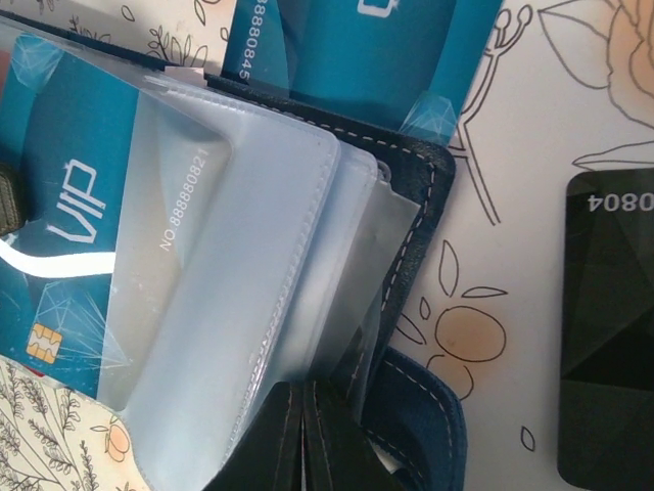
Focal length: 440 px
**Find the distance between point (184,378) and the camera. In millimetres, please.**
Maybe 96 mm.

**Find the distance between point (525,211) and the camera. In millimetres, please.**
Maybe 77 mm.

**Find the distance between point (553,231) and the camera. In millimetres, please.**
Maybe 76 mm.

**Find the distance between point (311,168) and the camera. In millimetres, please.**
Maybe 77 mm.

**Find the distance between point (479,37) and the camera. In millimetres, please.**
Maybe 76 mm.

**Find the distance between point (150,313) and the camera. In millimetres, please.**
Maybe 100 mm.

